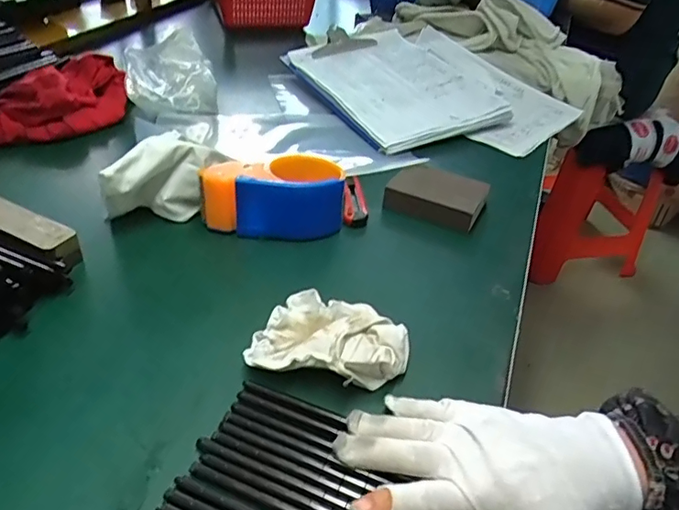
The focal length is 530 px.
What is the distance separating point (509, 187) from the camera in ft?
2.068

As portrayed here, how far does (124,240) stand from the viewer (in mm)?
518

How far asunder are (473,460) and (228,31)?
1.005m

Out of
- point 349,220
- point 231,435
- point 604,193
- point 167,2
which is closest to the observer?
point 231,435

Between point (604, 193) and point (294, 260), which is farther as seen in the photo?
point (604, 193)

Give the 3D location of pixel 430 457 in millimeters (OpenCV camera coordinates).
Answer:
(54, 119, 311)

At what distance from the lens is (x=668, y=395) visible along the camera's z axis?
4.937 ft

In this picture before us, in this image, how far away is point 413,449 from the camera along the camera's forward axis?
315 mm

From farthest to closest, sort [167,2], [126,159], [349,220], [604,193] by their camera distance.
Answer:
[604,193]
[167,2]
[349,220]
[126,159]

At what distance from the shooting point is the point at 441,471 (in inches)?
12.04

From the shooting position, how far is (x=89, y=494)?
0.310 metres

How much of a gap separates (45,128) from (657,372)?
161.1 cm

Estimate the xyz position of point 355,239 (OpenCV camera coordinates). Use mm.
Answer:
(17, -15, 536)

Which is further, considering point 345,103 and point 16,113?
point 345,103

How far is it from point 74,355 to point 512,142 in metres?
0.600

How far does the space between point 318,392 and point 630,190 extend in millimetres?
2337

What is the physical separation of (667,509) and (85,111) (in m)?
0.696

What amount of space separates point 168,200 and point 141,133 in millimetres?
116

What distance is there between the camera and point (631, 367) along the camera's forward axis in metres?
1.492

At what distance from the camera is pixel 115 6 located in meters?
1.110

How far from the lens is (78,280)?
457 mm

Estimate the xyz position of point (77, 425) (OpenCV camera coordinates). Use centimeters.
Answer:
(-17.2, 11.2, 34.6)

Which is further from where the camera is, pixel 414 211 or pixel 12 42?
pixel 12 42
